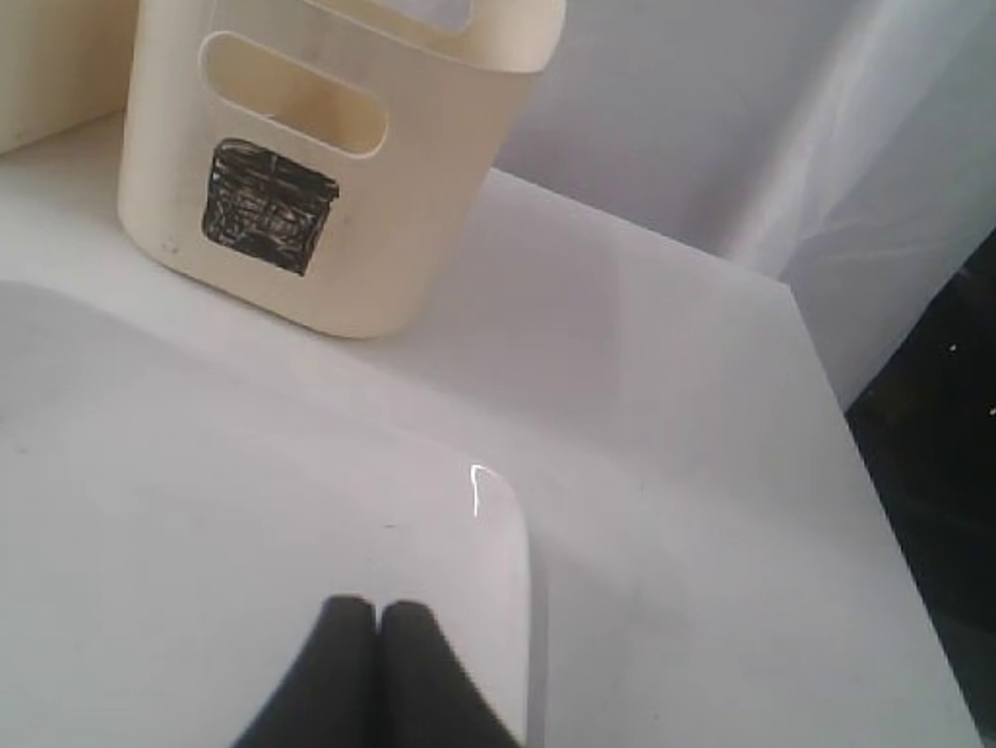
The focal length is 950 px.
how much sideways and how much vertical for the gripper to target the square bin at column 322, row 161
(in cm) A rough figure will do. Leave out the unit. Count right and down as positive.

(-2, -3)

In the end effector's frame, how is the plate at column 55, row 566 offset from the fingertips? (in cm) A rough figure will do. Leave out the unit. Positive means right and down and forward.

(-10, 9, 18)

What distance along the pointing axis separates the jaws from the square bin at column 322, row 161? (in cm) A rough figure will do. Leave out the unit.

32

